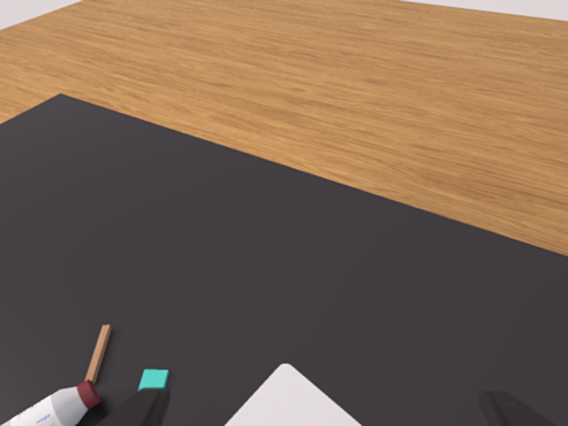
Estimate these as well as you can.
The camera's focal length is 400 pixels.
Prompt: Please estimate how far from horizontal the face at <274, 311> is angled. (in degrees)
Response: 0 degrees

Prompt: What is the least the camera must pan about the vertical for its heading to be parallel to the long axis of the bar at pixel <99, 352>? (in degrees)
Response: 0 degrees

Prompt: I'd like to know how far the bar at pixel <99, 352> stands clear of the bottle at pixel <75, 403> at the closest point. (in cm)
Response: 1.0 cm

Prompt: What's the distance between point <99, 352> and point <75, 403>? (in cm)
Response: 7.8 cm

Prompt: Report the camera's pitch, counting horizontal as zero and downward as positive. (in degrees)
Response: 44 degrees

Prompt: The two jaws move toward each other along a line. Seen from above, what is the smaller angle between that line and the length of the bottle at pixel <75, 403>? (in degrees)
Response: 38 degrees

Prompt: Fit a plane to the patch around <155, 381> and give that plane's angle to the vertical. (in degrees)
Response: 90 degrees

